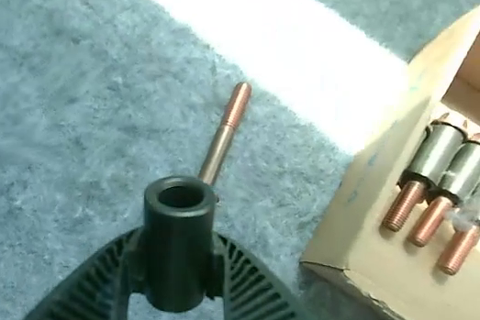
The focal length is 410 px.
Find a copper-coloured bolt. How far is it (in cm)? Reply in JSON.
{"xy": [411, 195], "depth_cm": 22.3}
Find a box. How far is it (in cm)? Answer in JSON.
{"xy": [393, 276], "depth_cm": 22.5}
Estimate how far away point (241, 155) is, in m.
0.23
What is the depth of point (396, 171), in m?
0.18
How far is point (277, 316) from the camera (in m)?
0.09
